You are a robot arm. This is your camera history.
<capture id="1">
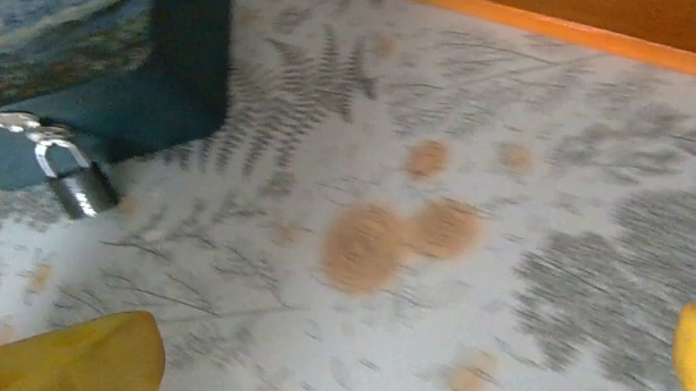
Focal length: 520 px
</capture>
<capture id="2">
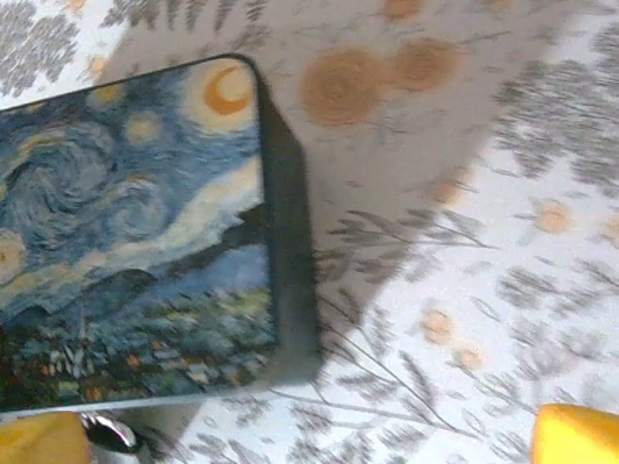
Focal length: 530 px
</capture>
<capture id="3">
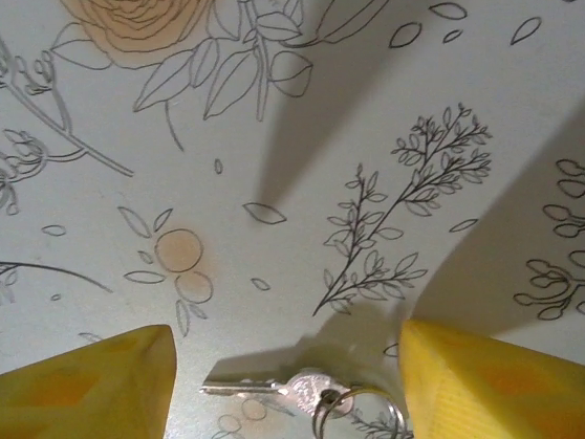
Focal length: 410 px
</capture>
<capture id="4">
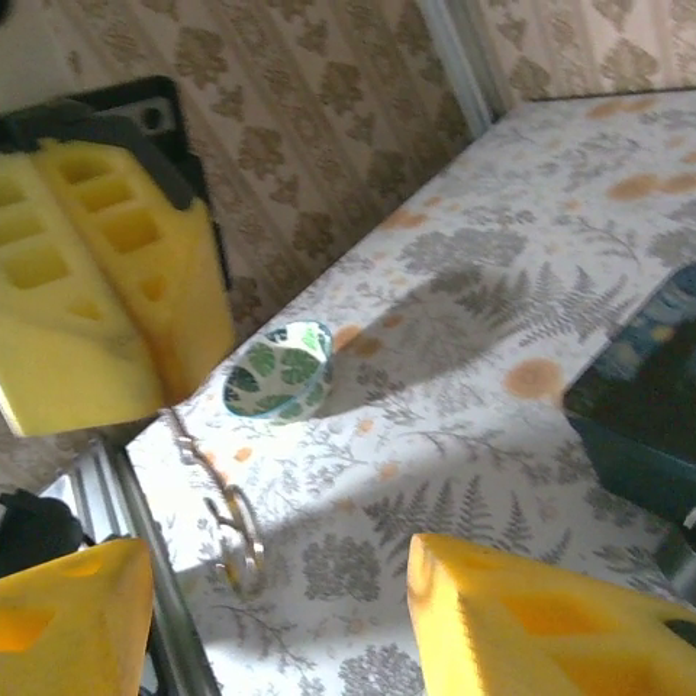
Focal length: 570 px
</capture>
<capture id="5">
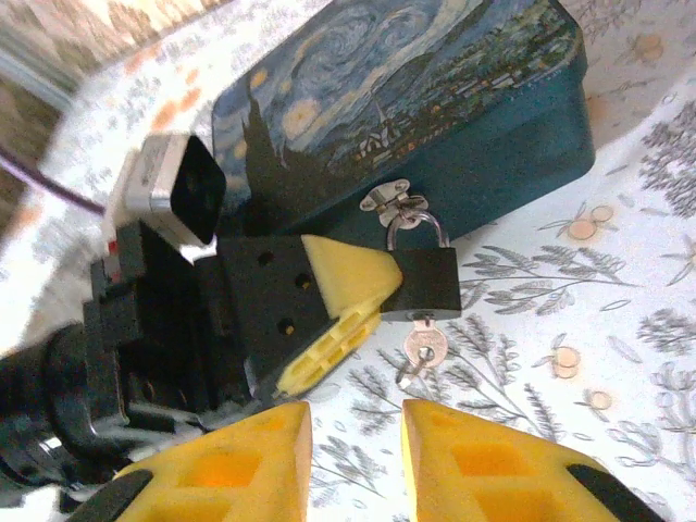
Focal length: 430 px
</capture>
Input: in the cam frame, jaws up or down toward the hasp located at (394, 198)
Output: In the picture, up.
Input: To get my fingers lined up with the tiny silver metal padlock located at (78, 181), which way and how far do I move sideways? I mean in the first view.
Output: 7.5 in left or so.
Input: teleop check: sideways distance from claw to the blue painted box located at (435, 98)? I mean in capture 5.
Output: 1.3 in right to line up with the blue painted box located at (435, 98).
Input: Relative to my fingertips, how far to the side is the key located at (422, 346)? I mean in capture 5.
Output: Around 1.0 in right.
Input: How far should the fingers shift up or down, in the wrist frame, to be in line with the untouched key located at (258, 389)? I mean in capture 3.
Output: Moving 0.8 in down aligns it.
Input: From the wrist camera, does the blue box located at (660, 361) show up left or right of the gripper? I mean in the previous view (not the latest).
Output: right
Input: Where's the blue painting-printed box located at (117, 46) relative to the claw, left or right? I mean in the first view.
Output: Left!
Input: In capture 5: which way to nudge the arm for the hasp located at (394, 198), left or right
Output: That's right.
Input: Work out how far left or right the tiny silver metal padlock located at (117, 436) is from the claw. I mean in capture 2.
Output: Looks like 3.2 in left.
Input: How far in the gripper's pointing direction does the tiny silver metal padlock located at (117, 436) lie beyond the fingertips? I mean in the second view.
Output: That'd be 4.0 in.
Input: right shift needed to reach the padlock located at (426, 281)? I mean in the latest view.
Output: Yes.
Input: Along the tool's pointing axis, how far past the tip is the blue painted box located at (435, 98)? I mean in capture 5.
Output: Looks like 4.3 in.
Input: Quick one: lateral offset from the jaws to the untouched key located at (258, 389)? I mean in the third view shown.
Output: 0.3 in left, roughly.
